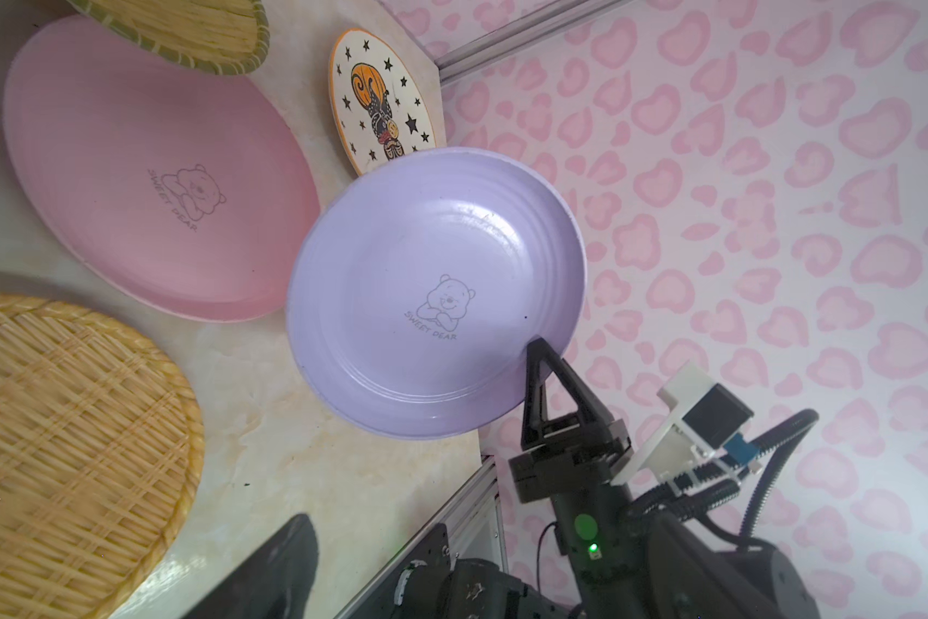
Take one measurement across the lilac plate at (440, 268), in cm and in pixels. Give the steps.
Real size ~ 19.2 cm
Opposite edges: (335, 410), (535, 173)
Size in the image = sqrt((535 - 335)**2 + (410 - 173)**2) = 310 px
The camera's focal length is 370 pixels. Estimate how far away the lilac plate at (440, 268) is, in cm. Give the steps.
Depth = focal length * real size / size in the image = 370 * 19.2 / 310 = 22.9 cm
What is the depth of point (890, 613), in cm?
52.1
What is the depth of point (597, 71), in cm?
62.7
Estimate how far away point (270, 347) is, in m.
0.335
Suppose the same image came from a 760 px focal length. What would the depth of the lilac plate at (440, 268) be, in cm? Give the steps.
Depth = focal length * real size / size in the image = 760 * 19.2 / 310 = 47.1 cm
